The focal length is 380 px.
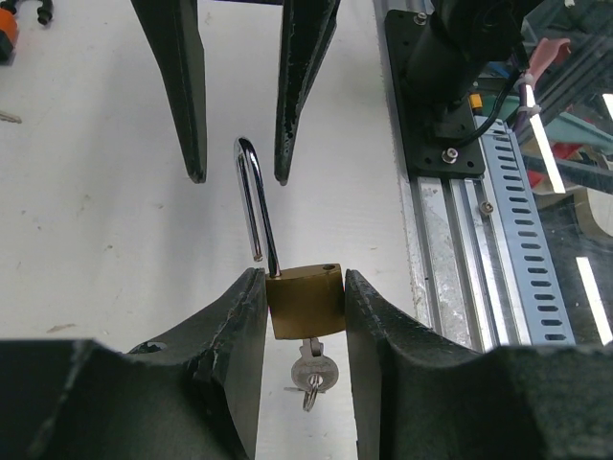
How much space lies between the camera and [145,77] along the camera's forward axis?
1.021 feet

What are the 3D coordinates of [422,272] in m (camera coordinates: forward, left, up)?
(0.286, -0.088, -0.030)

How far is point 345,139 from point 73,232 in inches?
8.57

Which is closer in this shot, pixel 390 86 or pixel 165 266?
pixel 165 266

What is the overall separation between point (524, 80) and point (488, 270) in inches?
8.58

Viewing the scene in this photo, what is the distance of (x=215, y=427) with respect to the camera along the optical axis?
69 millimetres

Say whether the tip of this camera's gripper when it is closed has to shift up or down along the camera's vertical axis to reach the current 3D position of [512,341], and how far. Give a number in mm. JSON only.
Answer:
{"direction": "down", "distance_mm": 62}

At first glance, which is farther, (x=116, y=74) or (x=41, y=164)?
(x=116, y=74)

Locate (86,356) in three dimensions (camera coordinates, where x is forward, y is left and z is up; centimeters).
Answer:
(3.6, 2.1, -1.2)

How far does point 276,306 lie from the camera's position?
0.142 m

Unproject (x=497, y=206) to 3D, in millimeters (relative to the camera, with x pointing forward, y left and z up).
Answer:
(322, -165, 24)

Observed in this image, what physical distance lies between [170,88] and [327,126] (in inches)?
8.52

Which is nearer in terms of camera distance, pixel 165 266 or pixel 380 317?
pixel 380 317

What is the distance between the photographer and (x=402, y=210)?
0.303 metres

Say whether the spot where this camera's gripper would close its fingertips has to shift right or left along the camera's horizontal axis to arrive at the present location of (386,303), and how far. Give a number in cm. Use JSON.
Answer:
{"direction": "right", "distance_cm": 2.2}

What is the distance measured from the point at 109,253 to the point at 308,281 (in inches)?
6.82

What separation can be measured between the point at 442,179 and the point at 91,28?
332 millimetres

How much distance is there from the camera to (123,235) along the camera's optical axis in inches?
10.09

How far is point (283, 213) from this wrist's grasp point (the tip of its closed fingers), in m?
0.139

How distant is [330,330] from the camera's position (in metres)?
0.144

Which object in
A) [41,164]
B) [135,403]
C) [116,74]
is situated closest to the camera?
[135,403]

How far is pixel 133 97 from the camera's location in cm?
30.2

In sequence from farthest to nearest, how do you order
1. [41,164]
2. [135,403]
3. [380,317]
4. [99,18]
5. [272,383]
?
[99,18]
[41,164]
[272,383]
[380,317]
[135,403]

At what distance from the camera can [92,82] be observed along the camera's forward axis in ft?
0.986

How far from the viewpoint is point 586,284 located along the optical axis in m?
0.307

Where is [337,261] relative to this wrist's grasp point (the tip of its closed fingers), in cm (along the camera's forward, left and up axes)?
(12.6, -2.2, -0.2)

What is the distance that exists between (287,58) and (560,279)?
298 millimetres
